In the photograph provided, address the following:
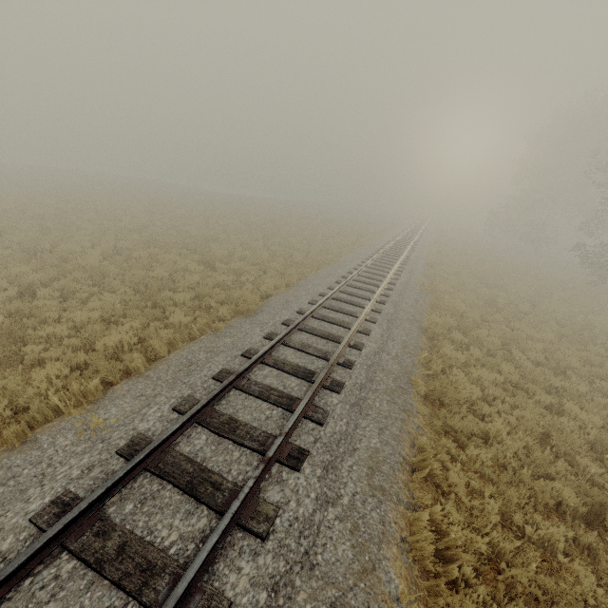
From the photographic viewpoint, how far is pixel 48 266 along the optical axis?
37.8ft

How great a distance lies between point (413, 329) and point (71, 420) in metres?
9.76

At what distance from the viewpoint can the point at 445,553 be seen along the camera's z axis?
436 centimetres

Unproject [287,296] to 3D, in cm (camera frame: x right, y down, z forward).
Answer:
(-65, -28, 1180)

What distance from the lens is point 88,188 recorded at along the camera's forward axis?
31.3 metres

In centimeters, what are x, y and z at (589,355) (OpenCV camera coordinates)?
(1015, 184, 1081)

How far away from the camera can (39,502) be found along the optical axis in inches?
147

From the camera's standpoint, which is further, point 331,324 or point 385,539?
point 331,324

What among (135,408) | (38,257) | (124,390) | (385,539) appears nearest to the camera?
(385,539)

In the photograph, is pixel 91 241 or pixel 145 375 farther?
pixel 91 241

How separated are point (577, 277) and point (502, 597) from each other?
113 feet

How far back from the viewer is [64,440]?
4707 millimetres

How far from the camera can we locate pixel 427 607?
382cm

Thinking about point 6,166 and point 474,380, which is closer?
point 474,380

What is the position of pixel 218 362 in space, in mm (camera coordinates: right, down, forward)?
(-1972, 1340, 6973)

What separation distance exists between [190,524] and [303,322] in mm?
6172

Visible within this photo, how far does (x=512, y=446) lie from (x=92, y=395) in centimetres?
845

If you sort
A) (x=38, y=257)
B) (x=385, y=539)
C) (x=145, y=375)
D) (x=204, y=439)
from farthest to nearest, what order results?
1. (x=38, y=257)
2. (x=145, y=375)
3. (x=204, y=439)
4. (x=385, y=539)

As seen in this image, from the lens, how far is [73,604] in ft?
9.68

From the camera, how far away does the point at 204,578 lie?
330cm
